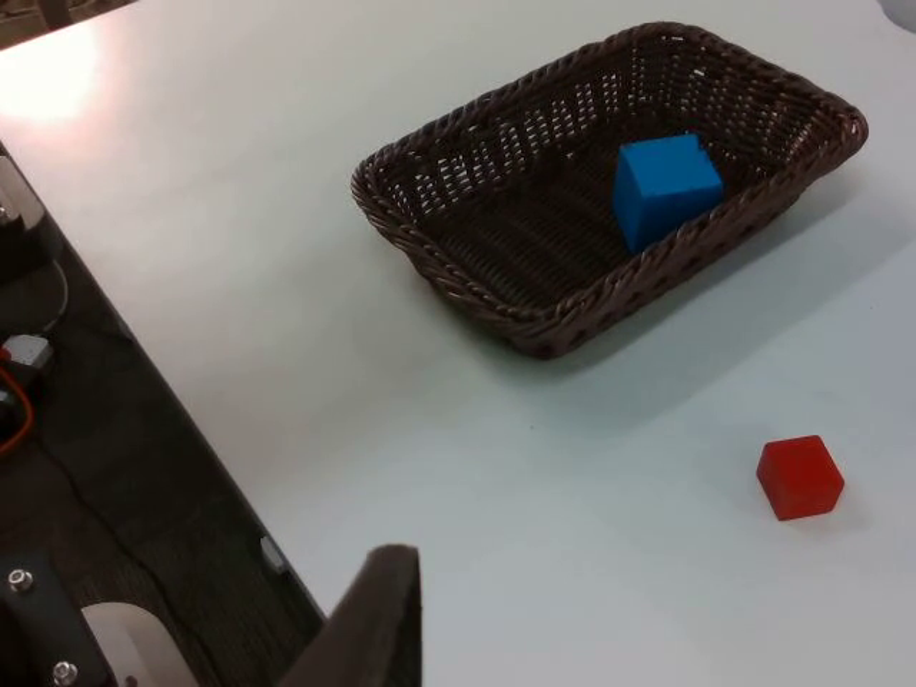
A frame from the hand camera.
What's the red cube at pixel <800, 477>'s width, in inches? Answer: About 1.5 in.
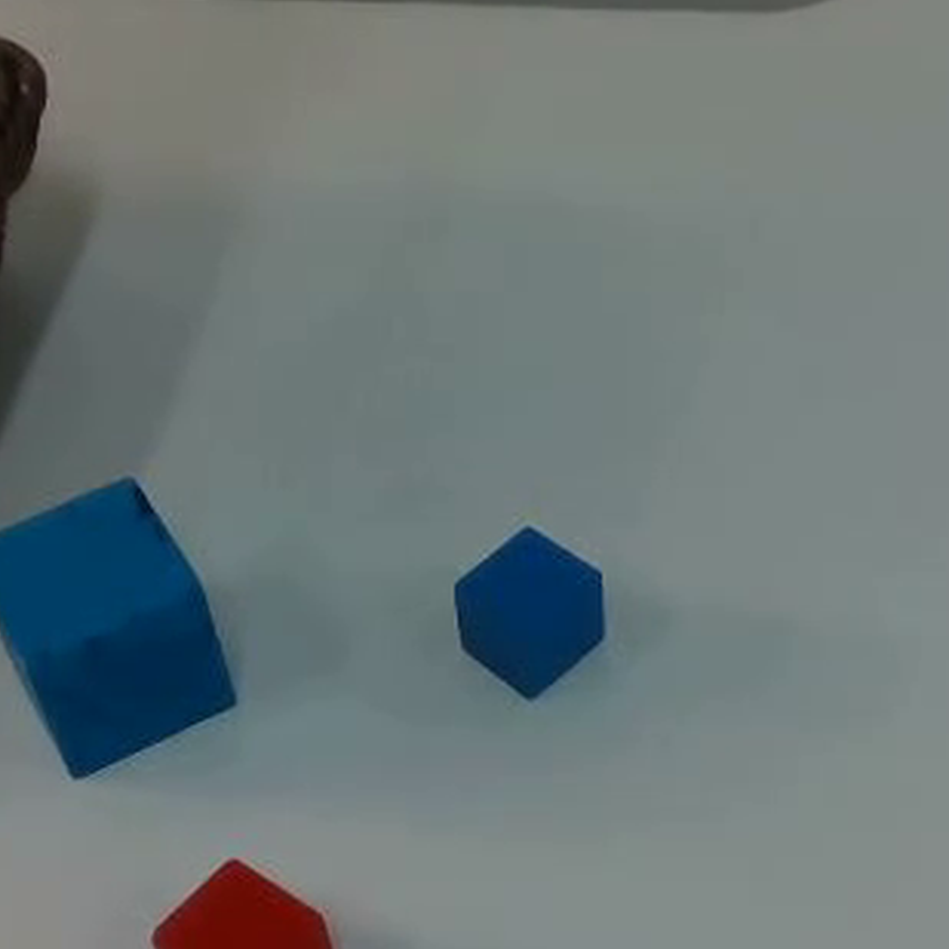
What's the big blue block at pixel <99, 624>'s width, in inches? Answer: About 1.9 in.
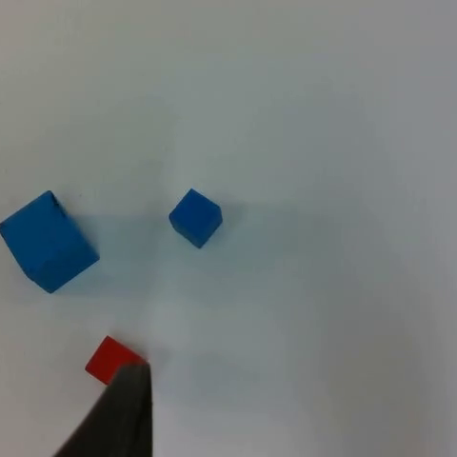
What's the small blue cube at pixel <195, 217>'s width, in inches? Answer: About 1.4 in.
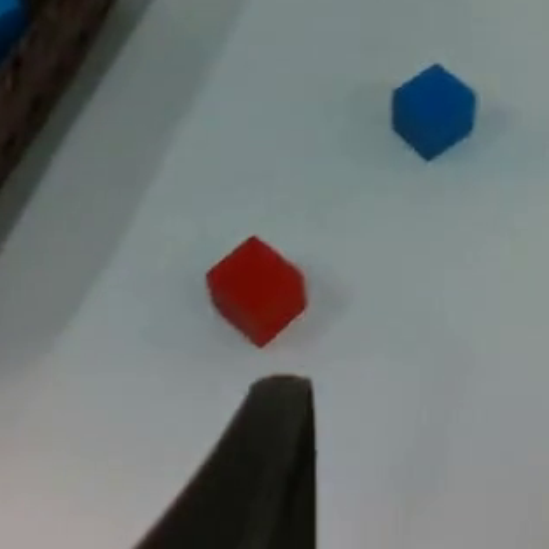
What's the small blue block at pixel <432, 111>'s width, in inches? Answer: About 1.7 in.
